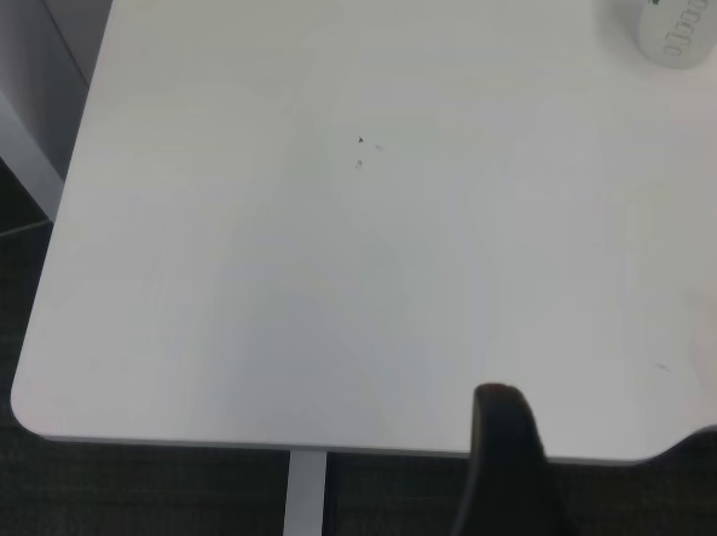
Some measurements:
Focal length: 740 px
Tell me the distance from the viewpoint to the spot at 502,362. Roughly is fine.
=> Around 50cm.
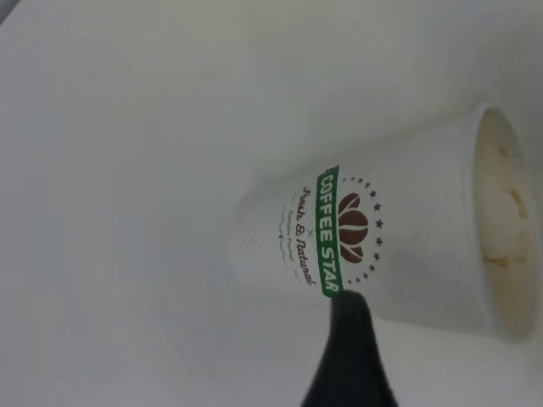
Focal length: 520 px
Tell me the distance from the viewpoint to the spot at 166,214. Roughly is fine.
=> Around 37cm.
